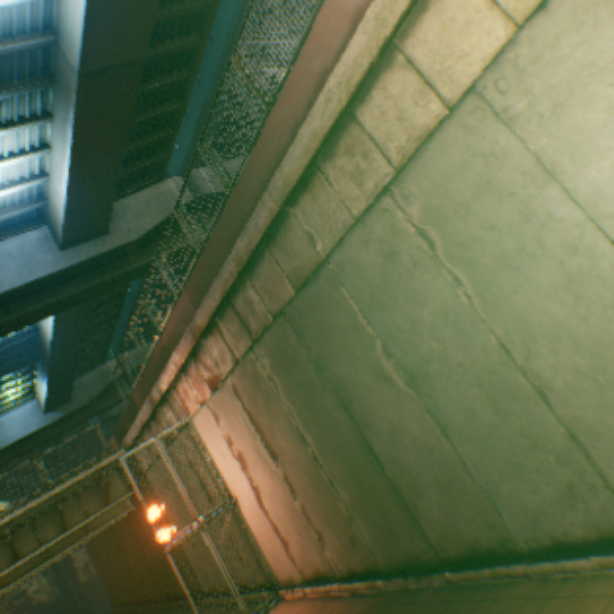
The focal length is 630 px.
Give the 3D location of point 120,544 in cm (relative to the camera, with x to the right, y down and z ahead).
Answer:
(-1032, 1252, 3660)

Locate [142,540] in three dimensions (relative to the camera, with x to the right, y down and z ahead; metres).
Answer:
(-7.72, 10.39, 30.96)

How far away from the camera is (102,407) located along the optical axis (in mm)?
50253

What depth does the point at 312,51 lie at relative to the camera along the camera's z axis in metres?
8.12

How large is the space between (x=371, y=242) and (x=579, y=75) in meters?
3.75

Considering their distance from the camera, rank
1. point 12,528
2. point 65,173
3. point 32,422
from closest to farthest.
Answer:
point 65,173 < point 12,528 < point 32,422

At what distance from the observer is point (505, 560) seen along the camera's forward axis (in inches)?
373

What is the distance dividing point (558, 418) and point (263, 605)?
1178 centimetres

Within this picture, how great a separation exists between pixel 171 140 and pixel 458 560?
19832mm

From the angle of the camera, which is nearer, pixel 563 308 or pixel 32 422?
pixel 563 308

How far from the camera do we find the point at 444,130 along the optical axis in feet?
22.5

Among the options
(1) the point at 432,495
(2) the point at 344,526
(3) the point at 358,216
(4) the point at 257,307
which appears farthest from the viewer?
(2) the point at 344,526

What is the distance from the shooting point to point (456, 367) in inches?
335

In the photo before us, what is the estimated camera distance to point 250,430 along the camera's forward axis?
1498 centimetres

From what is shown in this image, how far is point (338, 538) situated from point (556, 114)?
33.0 ft

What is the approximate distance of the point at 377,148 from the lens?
7726 millimetres

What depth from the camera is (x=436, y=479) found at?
9953 mm

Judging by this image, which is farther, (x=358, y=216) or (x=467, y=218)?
(x=358, y=216)

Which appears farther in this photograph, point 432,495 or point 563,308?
point 432,495

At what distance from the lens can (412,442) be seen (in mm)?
10019

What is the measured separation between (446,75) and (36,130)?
1722cm

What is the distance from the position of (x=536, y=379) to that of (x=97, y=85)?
14.5m

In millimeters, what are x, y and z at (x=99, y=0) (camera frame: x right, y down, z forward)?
(-5097, -7493, 13978)
